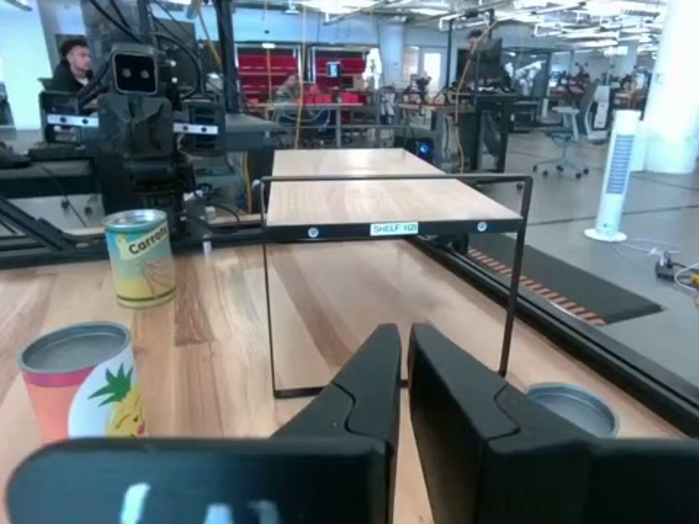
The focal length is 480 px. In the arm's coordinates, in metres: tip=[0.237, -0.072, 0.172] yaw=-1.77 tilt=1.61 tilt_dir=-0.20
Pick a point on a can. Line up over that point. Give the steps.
Can: pixel (77, 366)
Spot straight below the gripper: below the image
Gap right in the image ≈ -0.193 m
Gap up in the image ≈ 0.169 m
Image right, in the arm's axes = (cos(yaw), sin(yaw)) = (cos(-1.77), sin(-1.77)) = (-0.198, -0.980)
Image up, in the arm's axes = (-sin(yaw), cos(yaw)) = (0.980, -0.198)
Move = gap right * image right + gap up * image up = -0.193 * (-0.198, -0.980) + 0.169 * (0.980, -0.198) = (0.204, 0.156) m
New position = tip + move = (0.237, -0.072) + (0.204, 0.156) = (0.441, 0.084) m
Length of the move = sqrt(0.204^2 + 0.156^2) = 0.257 m
Lined up before moving (within 0.02 m)? 0.257 >= 0.02, so no
